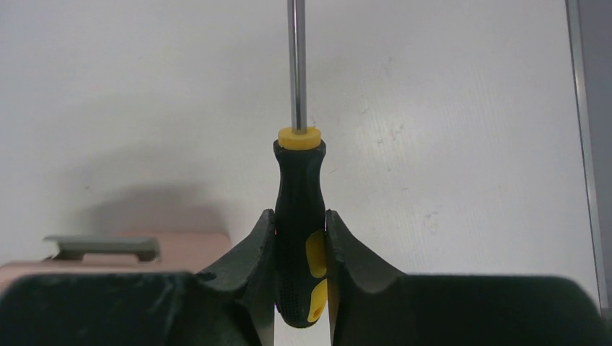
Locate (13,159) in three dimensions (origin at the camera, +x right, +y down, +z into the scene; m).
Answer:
(-0.400, -0.022, 0.421)

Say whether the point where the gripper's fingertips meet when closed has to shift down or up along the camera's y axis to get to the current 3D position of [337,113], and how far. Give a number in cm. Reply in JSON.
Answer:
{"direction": "up", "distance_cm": 9.1}

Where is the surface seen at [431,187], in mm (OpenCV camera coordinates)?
(151, 14, 376)

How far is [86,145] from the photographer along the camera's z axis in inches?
15.93

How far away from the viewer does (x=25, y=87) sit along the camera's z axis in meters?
0.398

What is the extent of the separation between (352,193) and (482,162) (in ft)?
0.513

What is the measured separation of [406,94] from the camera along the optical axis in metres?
0.355

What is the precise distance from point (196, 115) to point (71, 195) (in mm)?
218

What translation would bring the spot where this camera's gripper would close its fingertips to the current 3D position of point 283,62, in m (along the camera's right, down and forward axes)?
(-0.025, -0.149, 0.210)

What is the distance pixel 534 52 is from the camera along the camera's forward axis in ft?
1.102

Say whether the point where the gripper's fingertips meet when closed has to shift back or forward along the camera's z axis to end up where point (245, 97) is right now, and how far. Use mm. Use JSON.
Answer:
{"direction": "forward", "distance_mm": 222}

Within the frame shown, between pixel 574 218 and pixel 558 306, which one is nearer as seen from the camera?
pixel 558 306

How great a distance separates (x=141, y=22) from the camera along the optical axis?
1.200ft

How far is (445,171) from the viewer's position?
0.371 meters

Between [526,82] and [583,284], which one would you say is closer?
[526,82]

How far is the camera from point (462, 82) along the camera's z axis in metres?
0.348

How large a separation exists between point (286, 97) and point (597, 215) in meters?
0.396

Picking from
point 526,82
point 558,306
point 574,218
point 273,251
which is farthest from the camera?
point 574,218

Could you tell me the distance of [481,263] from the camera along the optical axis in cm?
39.2

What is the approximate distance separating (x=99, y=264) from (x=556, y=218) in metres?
0.503

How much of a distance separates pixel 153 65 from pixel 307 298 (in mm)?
355

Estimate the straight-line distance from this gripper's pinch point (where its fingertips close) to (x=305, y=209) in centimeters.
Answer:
2.2

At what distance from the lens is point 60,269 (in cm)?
28.5

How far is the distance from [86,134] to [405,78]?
1.331 ft

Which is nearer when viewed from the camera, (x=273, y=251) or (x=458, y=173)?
(x=273, y=251)

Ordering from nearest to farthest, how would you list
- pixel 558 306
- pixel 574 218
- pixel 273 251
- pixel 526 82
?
pixel 558 306
pixel 273 251
pixel 526 82
pixel 574 218

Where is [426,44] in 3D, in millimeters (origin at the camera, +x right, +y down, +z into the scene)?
(133, -146, 343)
